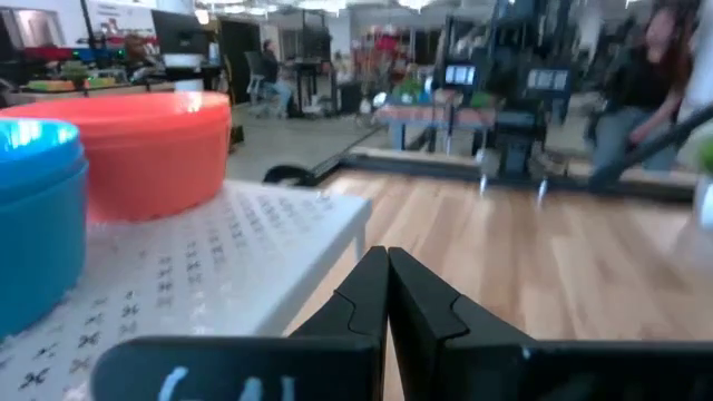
I need to move sideways to line up with the blue mini bowl at (42, 163), and the move is 123 mm to the left.
For the TCP to aim directly at the red mini bowl at (154, 135), the required in-plane correction is 122 mm to the left and 24 mm up.
The fingertips would draw even with the red mini bowl at (154, 135) after a forward move of 99 mm.
